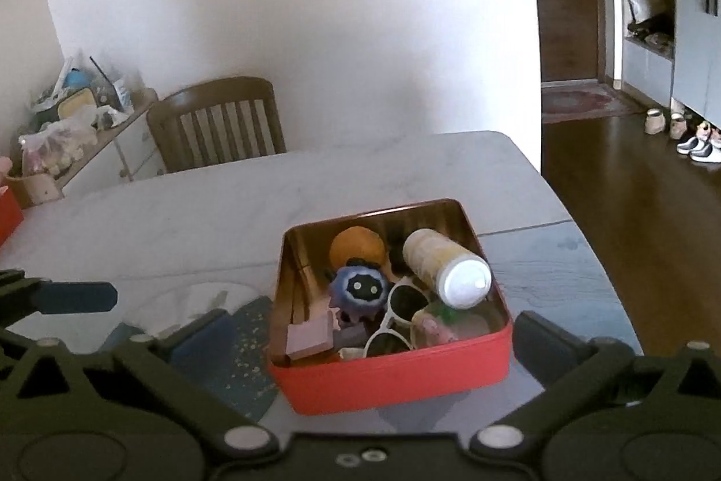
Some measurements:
### Which is it in the photo: is the orange ball up or down from the red tin seen at [396, 378]?
up

### is the cream bottle less than 79 mm across
(Y/N)
Y

### The spiky purple toy stays where it is. Does the red tin seen at [396, 378] need to move up or down in the image to get there?
up

### the move from the cream bottle seen at [445, 262] to the spiky purple toy seen at [357, 286] in camera left/right, up/down, forward/back? Give it in millimeters.
left: 69 mm, down: 25 mm and forward: 37 mm

